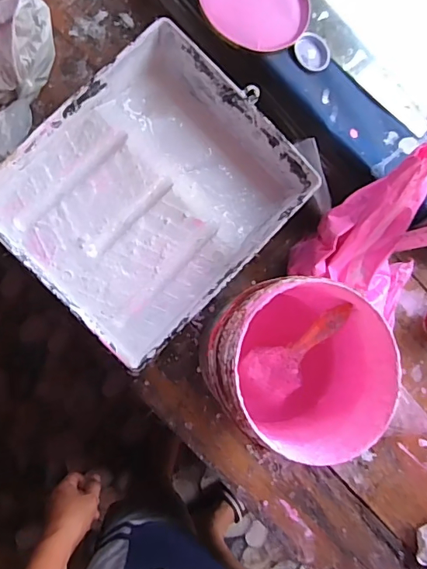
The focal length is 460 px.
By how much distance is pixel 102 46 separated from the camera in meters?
0.623

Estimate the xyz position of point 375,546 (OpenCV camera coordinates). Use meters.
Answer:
(0.221, 0.363, 0.664)

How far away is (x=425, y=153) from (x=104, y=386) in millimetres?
1029

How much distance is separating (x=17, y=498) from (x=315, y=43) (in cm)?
133.2

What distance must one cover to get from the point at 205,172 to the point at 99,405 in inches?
34.83

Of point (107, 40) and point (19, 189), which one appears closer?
point (19, 189)

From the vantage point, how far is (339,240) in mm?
591

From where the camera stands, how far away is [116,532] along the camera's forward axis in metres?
0.650

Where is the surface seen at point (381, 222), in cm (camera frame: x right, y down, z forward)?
(19.9, -7.5, 57.4)

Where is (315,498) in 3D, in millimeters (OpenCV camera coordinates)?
(138, 294, 654)

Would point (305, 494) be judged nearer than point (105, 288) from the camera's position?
No

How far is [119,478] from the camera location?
4.216 feet

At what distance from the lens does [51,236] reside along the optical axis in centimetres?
56.3

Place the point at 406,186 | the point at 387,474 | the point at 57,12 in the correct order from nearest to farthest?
1. the point at 406,186
2. the point at 57,12
3. the point at 387,474

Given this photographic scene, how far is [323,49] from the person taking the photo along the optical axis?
0.629 meters

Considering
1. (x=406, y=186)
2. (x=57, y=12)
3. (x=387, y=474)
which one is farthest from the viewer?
(x=387, y=474)

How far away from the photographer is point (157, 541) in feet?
2.126

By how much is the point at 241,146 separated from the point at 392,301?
30.2cm

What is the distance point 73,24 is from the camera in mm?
615

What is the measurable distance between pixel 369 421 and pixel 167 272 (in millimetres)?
288

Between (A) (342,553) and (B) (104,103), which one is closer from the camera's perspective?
(B) (104,103)

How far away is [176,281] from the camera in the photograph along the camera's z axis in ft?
1.961

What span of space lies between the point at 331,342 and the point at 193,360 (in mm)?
181
